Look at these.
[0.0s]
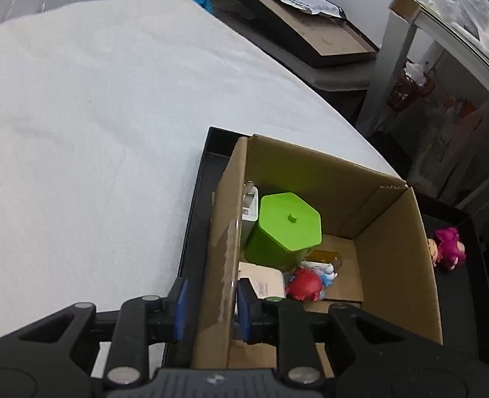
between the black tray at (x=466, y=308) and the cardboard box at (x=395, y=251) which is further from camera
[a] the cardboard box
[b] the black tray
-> [b] the black tray
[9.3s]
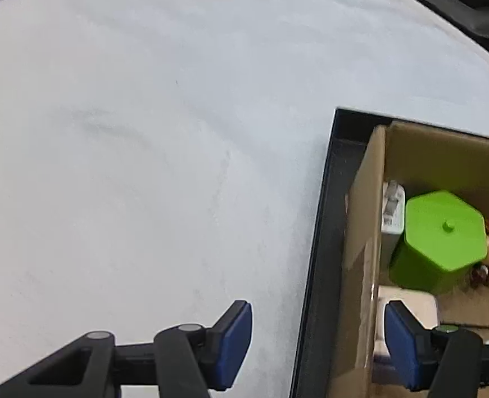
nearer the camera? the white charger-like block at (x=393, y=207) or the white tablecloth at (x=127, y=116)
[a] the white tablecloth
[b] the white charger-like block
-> [b] the white charger-like block
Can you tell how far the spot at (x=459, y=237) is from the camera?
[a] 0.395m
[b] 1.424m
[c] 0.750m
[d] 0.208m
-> [d] 0.208m
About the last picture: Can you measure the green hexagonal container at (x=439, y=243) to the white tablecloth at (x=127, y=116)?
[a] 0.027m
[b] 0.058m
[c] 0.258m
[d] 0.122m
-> [c] 0.258m
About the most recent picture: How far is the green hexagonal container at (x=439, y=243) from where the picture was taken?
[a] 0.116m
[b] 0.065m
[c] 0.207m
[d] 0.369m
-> [c] 0.207m
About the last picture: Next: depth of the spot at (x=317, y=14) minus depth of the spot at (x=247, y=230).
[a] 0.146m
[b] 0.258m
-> [a] 0.146m
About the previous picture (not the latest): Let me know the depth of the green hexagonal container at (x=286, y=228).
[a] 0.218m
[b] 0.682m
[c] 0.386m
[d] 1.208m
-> [a] 0.218m
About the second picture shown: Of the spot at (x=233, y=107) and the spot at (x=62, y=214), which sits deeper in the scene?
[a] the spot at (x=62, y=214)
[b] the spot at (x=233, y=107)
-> [b] the spot at (x=233, y=107)
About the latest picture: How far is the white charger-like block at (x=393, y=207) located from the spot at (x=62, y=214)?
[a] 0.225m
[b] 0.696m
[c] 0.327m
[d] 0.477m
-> [a] 0.225m
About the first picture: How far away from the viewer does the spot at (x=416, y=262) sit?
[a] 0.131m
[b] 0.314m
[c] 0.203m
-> [c] 0.203m
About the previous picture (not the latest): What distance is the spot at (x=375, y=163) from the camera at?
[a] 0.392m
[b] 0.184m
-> [a] 0.392m
